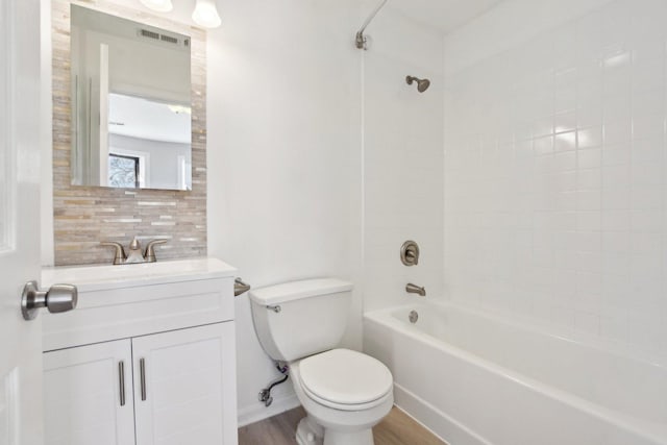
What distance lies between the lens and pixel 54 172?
48.8 inches

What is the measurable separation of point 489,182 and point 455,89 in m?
0.74

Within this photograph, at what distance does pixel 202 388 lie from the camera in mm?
1125

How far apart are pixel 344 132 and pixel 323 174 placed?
0.30 metres

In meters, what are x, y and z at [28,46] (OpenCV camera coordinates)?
(-0.47, -0.27, 0.50)

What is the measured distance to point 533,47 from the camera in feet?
6.17

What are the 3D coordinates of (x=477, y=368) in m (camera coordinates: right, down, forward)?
(0.64, 0.64, 1.42)

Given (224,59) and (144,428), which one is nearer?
(144,428)

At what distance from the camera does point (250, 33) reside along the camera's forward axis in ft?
5.38

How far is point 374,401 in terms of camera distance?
1.22m

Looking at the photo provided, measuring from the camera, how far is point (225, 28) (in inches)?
61.9

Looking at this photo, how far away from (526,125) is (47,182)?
238 cm

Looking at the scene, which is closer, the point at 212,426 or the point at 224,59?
the point at 212,426

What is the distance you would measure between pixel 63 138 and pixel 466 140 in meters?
2.24

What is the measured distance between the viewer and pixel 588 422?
1090 mm

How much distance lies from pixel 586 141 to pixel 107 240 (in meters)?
2.32

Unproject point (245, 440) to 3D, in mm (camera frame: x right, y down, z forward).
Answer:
(-423, 1046, 1545)

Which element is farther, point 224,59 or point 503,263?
point 503,263

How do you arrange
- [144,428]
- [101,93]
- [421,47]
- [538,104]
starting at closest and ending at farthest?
[144,428] → [101,93] → [538,104] → [421,47]

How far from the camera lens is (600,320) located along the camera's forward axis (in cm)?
163

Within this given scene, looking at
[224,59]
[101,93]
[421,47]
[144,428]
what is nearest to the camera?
[144,428]

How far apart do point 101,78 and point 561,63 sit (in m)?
2.26

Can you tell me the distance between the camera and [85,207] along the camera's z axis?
1.29m
